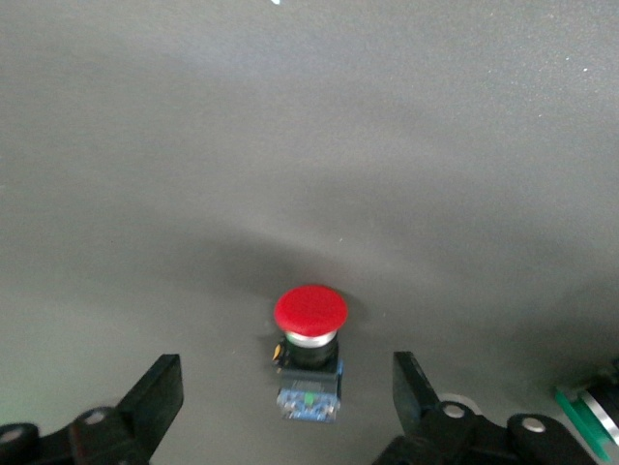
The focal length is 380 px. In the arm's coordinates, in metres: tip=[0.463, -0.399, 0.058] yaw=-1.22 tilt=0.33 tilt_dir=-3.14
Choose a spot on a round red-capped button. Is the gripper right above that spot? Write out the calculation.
Round red-capped button: at (312, 310)
Spot straight below the gripper: (298, 339)
Gap right in the image: about 0.007 m
Gap up in the image: about 0.009 m
Image right, in the arm's axes = (cos(yaw), sin(yaw)) = (cos(-1.22), sin(-1.22)) = (0.344, -0.939)
Image up, in the arm's axes = (-sin(yaw), cos(yaw)) = (0.939, 0.344)
Move = gap right * image right + gap up * image up = 0.007 * (0.344, -0.939) + 0.009 * (0.939, 0.344) = (0.011, -0.003) m
Target = tip + move = (0.463, -0.399) + (0.011, -0.003) = (0.474, -0.402) m
Length of the move = sqrt(0.011^2 + (-0.003)^2) = 0.011 m
Lined up (within 0.02 m)? 0.011 < 0.02, so yes
